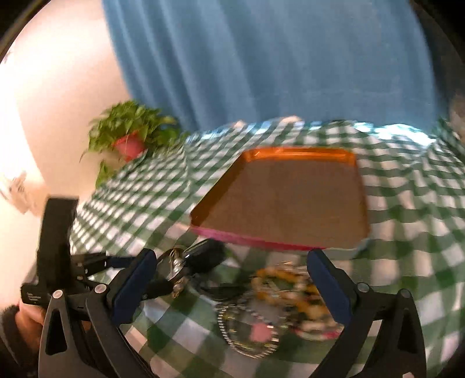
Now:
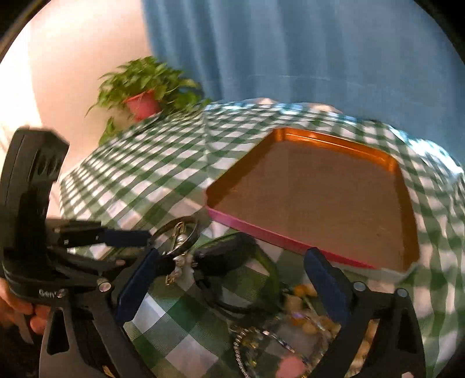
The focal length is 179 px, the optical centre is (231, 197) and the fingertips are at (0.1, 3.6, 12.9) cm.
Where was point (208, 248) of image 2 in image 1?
[191, 251]
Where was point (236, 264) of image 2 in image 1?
[215, 261]
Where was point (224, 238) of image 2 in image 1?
[202, 242]
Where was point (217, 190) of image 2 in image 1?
[199, 212]
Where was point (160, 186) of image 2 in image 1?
[156, 217]
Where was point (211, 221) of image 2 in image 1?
[196, 237]
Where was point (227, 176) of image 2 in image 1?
[206, 200]
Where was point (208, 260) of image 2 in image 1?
[193, 260]
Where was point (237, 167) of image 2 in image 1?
[213, 191]
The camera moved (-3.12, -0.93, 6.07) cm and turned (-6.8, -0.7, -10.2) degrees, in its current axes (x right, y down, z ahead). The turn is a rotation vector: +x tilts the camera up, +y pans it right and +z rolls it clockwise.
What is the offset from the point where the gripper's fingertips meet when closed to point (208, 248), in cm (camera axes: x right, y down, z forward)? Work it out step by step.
In image 1: (191, 251)
Lens distortion: small
With the camera's turn undone = (191, 251) rotated by (6.8, 0.7, 10.2) degrees = (187, 221)
Shift in y = 221 − 248 = -27 px
Pixels from centre = 221 − 197 = 24 px
Depth = (focal length × move down − pixels from centre × move ahead) ÷ shift = (179 × (-0.93) − 24 × 6.07) ÷ (-27) = (-166.47 − 145.68) ÷ (-27) = -312.15 ÷ (-27) = 11.6 cm
Right of the camera = (x − centre x) × depth ÷ focal length = (208 − 231) × 11.6 ÷ 179 = -1.5 cm
Down from the camera = (y − centre y) × depth ÷ focal length = (248 − 197) × 11.6 ÷ 179 = 3.3 cm
Offset = (right, down, depth) − fingertips = (-1.5, 3.3, 11.6) − (0.1, 3.6, 12.9) = (-1.6, -0.3, -1.3) cm
Between the fingers? yes
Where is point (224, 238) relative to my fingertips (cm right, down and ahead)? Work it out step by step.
In image 1: (202, 242)
Lens distortion: too large to triangulate
Depth by eye ≈ 12.7 cm
Right of the camera = (x − centre x) × depth ÷ focal length = (224 − 231) × 12.7 ÷ 179 = -0.5 cm
Down from the camera = (y − centre y) × depth ÷ focal length = (238 − 197) × 12.7 ÷ 179 = 2.9 cm
Offset = (right, down, depth) − fingertips = (-0.5, 2.9, 12.7) − (0.1, 3.6, 12.9) = (-0.6, -0.7, -0.2) cm
Between the fingers? yes
